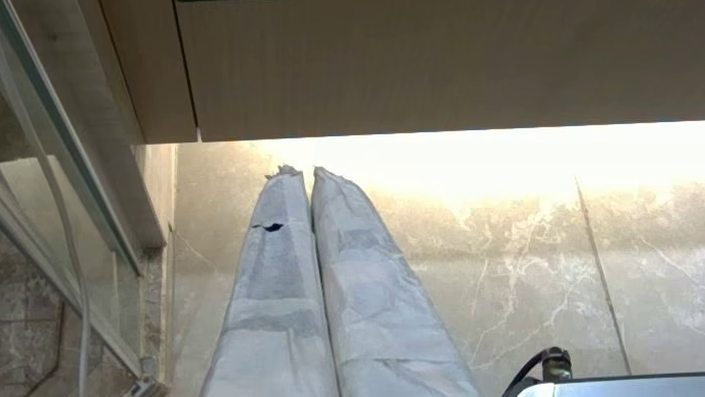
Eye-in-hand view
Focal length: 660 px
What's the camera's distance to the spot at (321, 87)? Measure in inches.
25.4 in
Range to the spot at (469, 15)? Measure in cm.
59.2 cm
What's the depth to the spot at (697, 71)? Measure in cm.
72.3 cm
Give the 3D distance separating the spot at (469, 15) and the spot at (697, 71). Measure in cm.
28.0 cm
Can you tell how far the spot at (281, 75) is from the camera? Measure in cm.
62.4 cm
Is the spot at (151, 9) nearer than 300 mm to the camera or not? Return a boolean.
false
